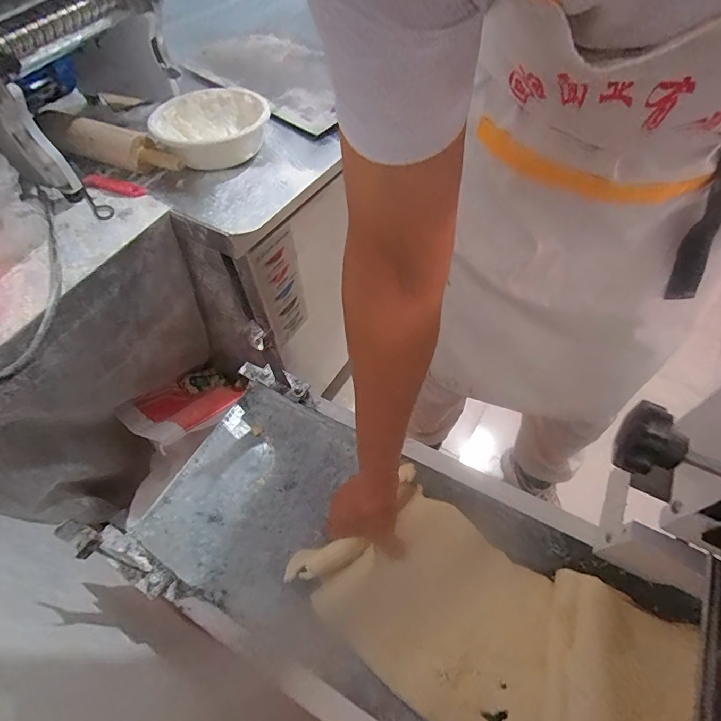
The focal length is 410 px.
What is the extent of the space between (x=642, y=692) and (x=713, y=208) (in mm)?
502

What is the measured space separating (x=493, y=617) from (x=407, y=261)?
1.641 feet

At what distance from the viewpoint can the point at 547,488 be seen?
3.588ft

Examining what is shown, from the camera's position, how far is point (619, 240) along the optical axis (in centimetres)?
48.4

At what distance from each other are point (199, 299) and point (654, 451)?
32.45 inches

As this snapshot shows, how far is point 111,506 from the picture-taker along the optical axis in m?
1.05

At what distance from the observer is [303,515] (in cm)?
66.0

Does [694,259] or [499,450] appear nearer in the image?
[694,259]

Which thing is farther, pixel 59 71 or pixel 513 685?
pixel 59 71

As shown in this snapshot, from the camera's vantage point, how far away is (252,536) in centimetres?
64.2

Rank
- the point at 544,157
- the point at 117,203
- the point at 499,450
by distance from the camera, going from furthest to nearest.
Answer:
1. the point at 499,450
2. the point at 117,203
3. the point at 544,157

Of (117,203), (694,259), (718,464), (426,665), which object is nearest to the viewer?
(718,464)

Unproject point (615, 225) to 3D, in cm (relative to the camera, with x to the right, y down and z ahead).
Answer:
(29.4, -15.6, 47.2)

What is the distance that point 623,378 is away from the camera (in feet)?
2.12

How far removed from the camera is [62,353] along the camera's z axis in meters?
0.60

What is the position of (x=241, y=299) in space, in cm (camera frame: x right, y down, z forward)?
(-24.0, -12.3, 82.3)

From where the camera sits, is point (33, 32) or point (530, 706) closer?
point (530, 706)

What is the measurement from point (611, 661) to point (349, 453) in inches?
16.83

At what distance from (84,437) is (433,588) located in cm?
81.3

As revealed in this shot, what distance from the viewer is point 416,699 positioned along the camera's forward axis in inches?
19.78

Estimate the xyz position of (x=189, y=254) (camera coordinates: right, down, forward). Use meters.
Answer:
(-0.314, -0.193, 0.749)

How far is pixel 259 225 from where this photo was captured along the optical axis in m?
0.62
